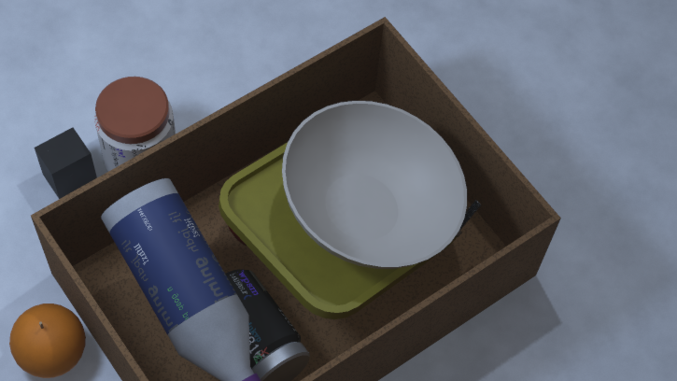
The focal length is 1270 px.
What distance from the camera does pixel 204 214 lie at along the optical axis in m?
1.228

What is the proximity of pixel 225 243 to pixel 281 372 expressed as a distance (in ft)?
0.536

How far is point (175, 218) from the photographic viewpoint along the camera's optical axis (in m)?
1.065

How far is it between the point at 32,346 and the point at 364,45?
0.416m

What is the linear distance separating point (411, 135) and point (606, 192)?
0.737 feet

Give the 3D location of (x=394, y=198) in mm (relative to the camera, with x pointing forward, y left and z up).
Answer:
(1171, -52, -7)

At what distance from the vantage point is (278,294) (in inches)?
46.90

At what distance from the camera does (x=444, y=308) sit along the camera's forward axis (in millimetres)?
1107

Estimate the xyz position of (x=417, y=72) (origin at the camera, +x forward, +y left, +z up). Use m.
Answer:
(1.194, -0.075, 0.111)

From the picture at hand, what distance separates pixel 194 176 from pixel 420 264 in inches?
9.26

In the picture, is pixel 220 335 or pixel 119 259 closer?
pixel 220 335

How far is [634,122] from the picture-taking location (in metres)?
1.304

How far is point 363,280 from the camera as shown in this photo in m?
1.122

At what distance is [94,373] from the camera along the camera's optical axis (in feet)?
3.769

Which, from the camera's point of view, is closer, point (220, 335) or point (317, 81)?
point (220, 335)

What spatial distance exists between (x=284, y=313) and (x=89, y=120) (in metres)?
0.288

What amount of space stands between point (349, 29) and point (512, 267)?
34.7 centimetres

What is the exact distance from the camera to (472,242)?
1.227 m

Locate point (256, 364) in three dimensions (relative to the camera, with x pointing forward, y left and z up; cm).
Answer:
(109.6, 7.1, -15.1)

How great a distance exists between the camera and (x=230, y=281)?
3.682 ft
